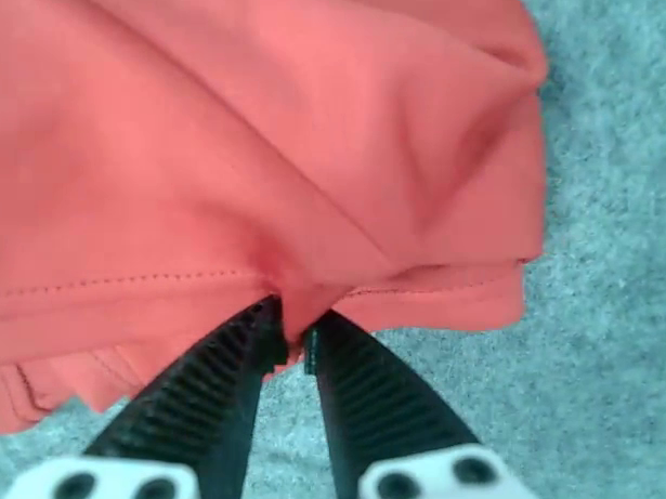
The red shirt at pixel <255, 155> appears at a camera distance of thirteen centimetres.
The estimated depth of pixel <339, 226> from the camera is fourteen centimetres.
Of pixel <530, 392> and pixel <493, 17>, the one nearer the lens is pixel <493, 17>.
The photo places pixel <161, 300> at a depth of fifteen centimetres.
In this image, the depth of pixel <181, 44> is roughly twelve centimetres.
